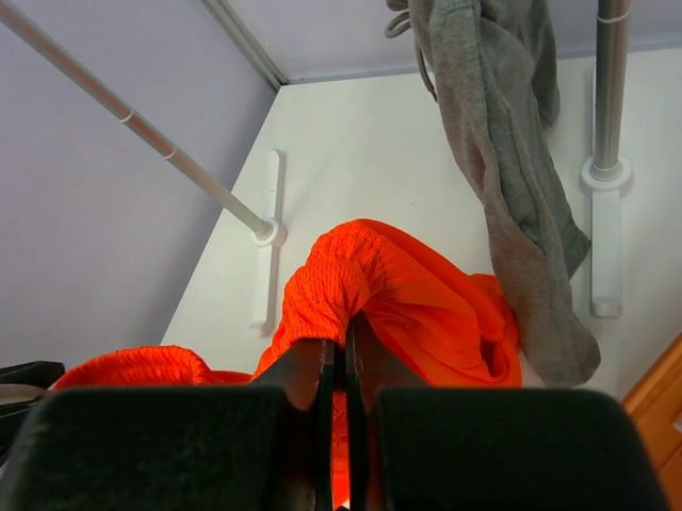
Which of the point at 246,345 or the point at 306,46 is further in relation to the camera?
the point at 306,46

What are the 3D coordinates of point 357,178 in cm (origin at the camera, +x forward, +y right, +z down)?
(71.9, 2.1, -14.1)

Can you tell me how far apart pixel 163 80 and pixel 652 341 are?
0.821 m

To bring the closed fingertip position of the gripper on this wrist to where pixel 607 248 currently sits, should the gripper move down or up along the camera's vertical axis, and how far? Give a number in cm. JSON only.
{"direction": "up", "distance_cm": 3.3}

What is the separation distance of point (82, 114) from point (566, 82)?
732 millimetres

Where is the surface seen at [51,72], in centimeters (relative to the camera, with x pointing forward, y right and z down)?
(59.0, -42.0, -26.8)

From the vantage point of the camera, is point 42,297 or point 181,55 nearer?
point 42,297

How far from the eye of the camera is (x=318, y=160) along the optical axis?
2.557ft

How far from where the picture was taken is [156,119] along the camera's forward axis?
2.411 feet

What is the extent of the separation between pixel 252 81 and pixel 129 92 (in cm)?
29.0

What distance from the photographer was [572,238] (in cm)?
50.3

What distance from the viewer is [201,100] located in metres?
0.809

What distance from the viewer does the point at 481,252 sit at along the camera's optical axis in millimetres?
565

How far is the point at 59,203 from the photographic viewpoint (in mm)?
627

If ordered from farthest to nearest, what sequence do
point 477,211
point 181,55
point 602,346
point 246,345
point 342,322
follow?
1. point 181,55
2. point 246,345
3. point 477,211
4. point 602,346
5. point 342,322

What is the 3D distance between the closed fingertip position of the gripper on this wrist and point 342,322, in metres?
0.037

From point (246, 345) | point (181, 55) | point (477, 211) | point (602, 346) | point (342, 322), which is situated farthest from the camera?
point (181, 55)

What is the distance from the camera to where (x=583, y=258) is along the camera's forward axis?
49.7 centimetres

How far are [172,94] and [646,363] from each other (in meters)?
0.817

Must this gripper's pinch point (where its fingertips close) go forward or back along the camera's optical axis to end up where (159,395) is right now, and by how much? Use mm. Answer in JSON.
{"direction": "back", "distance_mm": 115}

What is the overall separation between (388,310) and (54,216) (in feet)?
2.144

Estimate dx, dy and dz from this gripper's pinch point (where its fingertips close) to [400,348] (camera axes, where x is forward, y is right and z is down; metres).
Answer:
(0.026, 0.025, 0.018)

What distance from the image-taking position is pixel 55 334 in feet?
2.150

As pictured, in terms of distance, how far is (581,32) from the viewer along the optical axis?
2.005 feet

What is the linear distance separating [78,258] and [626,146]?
817mm

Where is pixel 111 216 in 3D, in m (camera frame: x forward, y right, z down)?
(0.697, -0.394, -0.073)

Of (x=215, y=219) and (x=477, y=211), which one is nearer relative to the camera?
(x=477, y=211)
